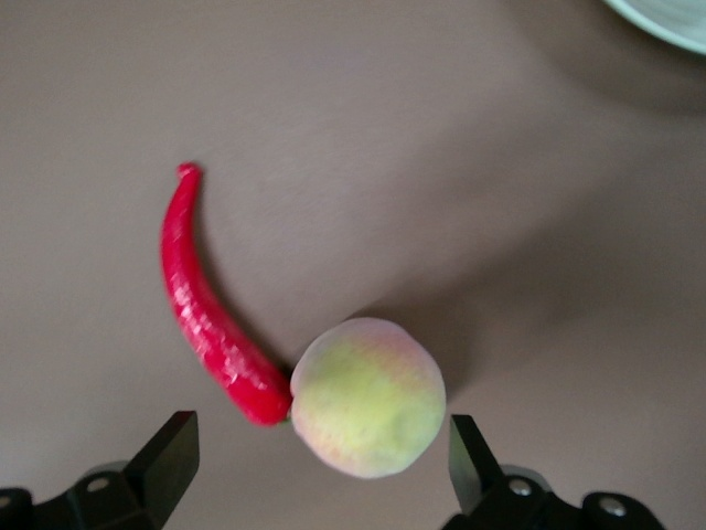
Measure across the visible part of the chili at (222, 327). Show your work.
Actual size ≈ 14.0 cm
Edge pixels: (171, 200), (262, 424)
Apparent size = sqrt((262 - 171)^2 + (424 - 200)^2) = 242 px
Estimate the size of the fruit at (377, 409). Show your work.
Actual size ≈ 7.2 cm
Edge pixels: (311, 343), (421, 453)
Apparent size = sqrt((421 - 311)^2 + (453 - 343)^2) = 156 px
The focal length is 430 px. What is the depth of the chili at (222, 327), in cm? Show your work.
Depth = focal length * actual size / apparent size = 430 * 14.0 / 242 = 24.9 cm
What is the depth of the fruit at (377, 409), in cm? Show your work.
Depth = focal length * actual size / apparent size = 430 * 7.2 / 156 = 19.8 cm
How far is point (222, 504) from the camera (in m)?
0.298
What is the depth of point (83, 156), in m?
0.256
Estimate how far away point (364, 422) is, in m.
0.183
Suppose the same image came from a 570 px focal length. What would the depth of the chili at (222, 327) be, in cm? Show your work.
Depth = focal length * actual size / apparent size = 570 * 14.0 / 242 = 33.0 cm
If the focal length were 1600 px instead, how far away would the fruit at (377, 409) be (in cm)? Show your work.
Depth = focal length * actual size / apparent size = 1600 * 7.2 / 156 = 73.8 cm
